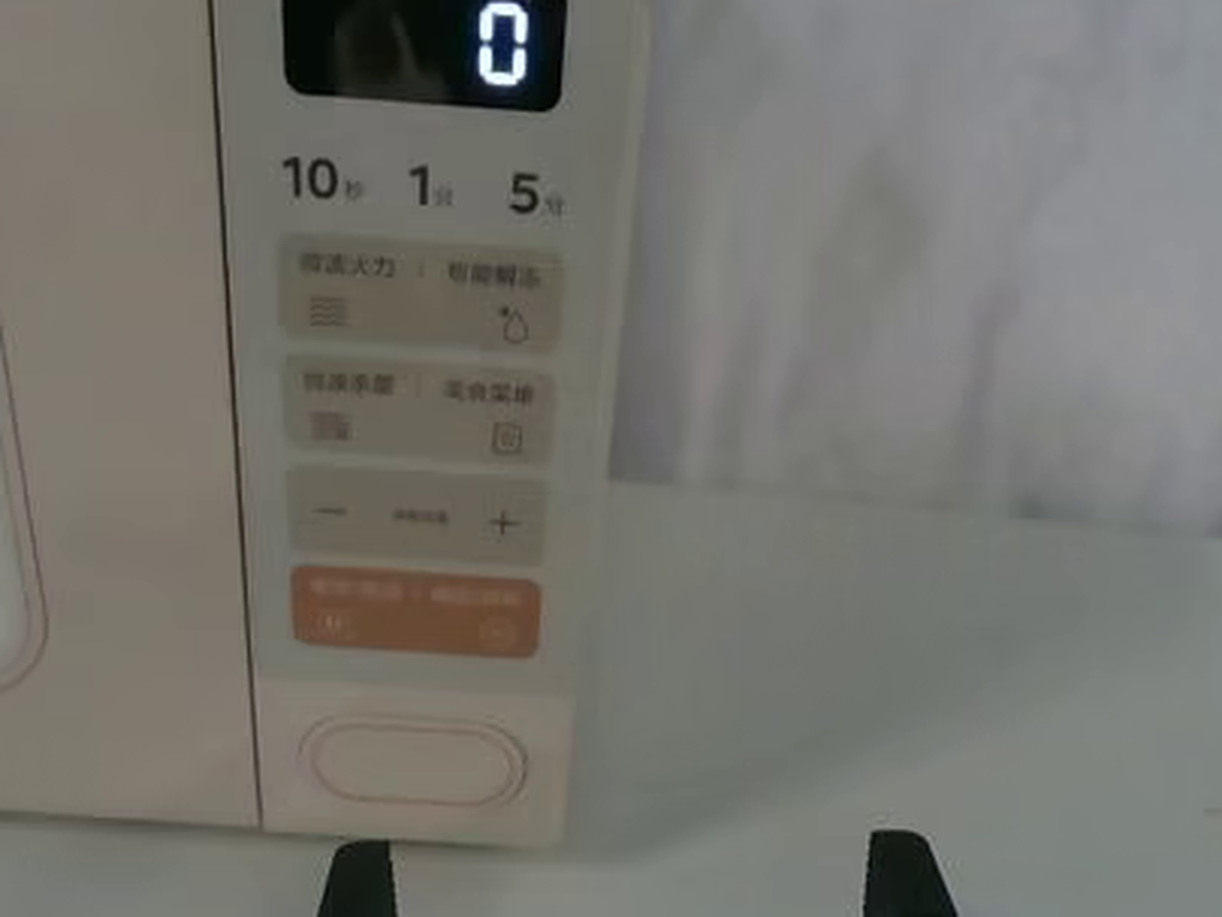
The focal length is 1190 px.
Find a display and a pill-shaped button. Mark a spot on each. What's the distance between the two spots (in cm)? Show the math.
Display: pixel (423, 40), depth ≈ 24.6 cm
Pill-shaped button: pixel (411, 764), depth ≈ 34.3 cm
Difference across the image ≈ 17.4 cm
Depth difference = 34.3 − 24.6 = 9.7 cm
Total distance = √(difference across the image² + depth difference²) = √(17.4² + 9.7²) = 19.9 cm
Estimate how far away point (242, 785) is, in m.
0.35
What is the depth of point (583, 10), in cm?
24.3
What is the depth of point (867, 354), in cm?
60.7
